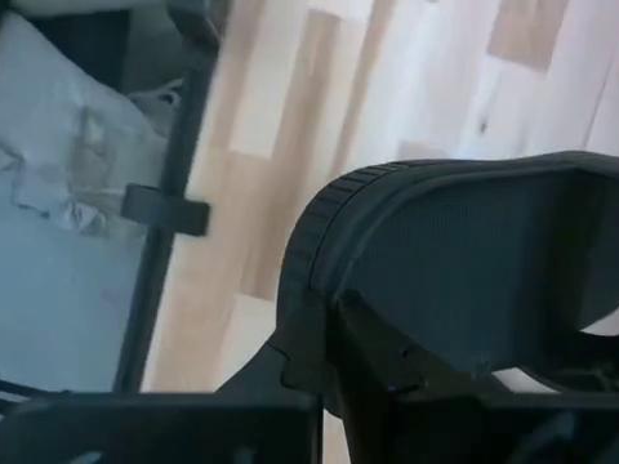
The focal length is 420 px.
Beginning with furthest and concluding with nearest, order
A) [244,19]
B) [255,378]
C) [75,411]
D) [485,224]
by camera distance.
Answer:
[244,19], [485,224], [255,378], [75,411]

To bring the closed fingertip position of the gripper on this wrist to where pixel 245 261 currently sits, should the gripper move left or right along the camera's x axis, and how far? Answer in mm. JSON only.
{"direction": "left", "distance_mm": 52}

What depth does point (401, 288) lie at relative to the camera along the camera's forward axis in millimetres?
170

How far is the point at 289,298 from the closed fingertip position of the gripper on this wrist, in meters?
0.011

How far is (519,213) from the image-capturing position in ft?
0.595

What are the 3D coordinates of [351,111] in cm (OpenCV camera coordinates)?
(3.0, -8.7, 30.4)

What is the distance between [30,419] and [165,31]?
0.307 m

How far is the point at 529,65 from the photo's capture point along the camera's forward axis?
309 mm

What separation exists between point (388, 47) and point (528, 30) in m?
0.100

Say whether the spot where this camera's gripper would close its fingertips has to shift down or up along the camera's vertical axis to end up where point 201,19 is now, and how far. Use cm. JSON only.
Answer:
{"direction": "up", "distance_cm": 14.9}

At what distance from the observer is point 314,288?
107 mm

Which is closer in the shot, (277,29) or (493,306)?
(493,306)

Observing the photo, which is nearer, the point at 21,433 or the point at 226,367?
the point at 21,433

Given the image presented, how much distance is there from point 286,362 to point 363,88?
0.270 meters

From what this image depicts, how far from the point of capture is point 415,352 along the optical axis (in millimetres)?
72

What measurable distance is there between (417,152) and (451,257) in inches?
5.88

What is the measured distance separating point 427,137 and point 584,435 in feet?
0.956

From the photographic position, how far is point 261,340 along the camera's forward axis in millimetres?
315

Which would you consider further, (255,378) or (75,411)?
(255,378)

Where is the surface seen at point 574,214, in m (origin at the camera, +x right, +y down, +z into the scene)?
(0.115, -0.008, 0.187)

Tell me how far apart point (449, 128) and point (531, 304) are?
154 millimetres

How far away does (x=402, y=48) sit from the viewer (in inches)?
11.91

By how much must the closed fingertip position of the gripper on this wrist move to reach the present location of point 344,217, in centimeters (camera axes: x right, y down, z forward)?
(0.6, -2.4, 1.0)

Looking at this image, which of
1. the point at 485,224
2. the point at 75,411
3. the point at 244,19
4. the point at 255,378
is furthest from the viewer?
the point at 244,19

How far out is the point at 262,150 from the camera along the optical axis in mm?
303

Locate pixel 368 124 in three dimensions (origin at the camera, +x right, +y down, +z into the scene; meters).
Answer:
(0.042, -0.078, 0.306)

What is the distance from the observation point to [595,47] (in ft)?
1.018
